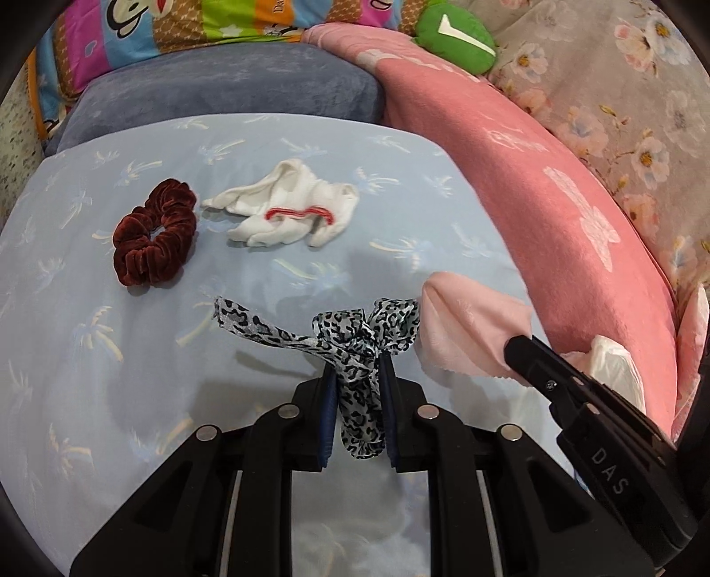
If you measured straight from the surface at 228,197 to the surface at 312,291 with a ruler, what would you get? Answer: 0.097m
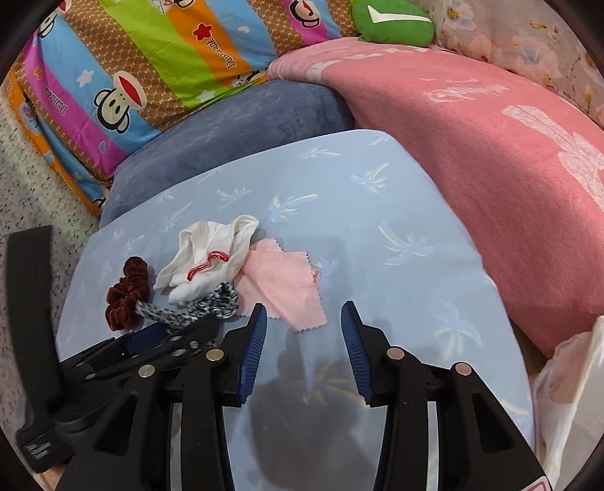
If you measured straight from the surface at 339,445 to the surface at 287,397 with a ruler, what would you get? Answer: 0.049m
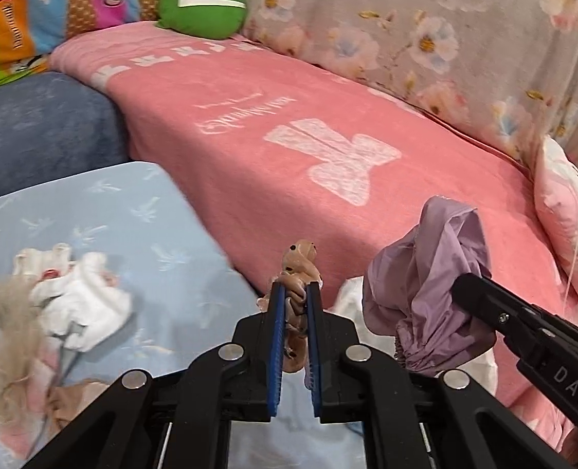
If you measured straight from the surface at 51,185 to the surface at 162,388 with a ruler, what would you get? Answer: 0.475m
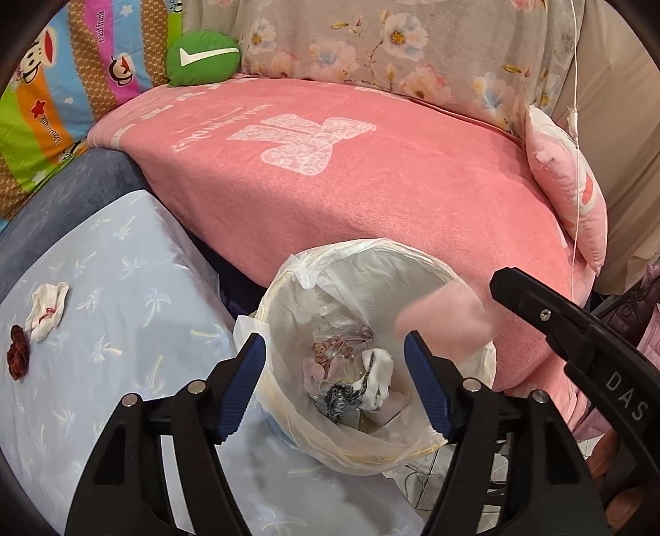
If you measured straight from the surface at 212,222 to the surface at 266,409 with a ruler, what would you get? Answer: 0.392m
